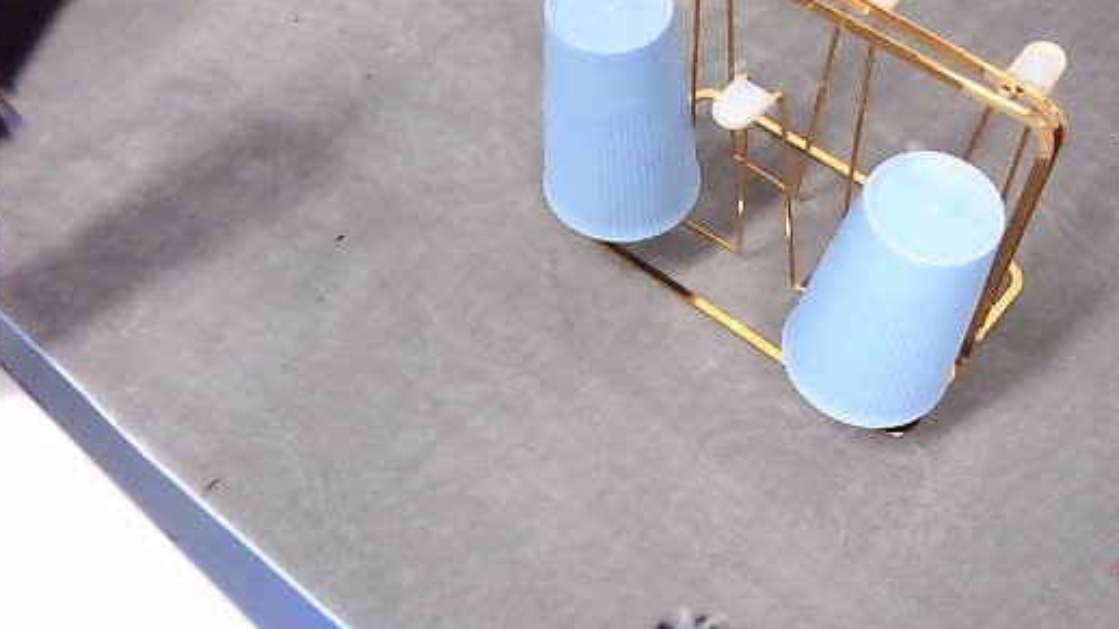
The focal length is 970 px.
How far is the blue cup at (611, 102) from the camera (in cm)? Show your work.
Physical size ≈ 6.3 cm
Edge pixels: (545, 102), (688, 102)
Apparent size = 688 − 545 = 143 px
Depth = focal length × physical size / apparent size = 970 × 6.3 / 143 = 42.7 cm
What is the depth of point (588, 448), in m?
0.495
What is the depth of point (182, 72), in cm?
60.2
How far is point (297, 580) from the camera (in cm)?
46.5
